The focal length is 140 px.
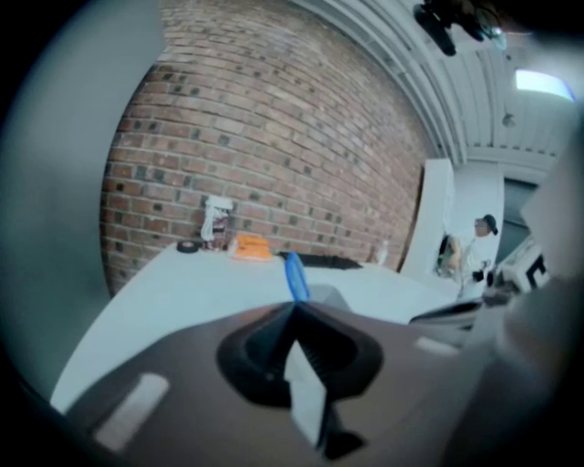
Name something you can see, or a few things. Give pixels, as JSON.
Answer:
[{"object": "scissors", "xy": [295, 275]}]

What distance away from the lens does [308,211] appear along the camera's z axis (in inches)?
24.50

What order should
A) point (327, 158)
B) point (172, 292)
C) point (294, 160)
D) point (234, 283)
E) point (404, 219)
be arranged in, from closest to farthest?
point (172, 292)
point (234, 283)
point (294, 160)
point (327, 158)
point (404, 219)

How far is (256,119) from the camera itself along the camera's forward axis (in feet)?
1.42

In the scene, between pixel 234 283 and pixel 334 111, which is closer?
pixel 234 283

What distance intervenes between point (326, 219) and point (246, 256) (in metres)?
0.42

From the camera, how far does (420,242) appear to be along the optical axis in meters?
1.04

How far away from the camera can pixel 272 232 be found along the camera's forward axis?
572mm

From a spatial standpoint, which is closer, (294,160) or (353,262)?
(294,160)

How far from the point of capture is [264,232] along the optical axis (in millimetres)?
557

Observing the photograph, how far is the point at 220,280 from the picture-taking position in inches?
11.83

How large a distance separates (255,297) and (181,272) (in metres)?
0.19

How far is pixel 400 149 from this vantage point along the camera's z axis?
0.84m

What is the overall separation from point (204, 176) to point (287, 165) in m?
0.32

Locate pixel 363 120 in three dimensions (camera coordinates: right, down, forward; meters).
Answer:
(0.425, -0.678, 0.635)

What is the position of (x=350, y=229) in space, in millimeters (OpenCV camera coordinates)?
(339, -24, 768)

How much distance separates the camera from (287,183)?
0.55m

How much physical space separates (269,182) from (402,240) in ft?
4.45
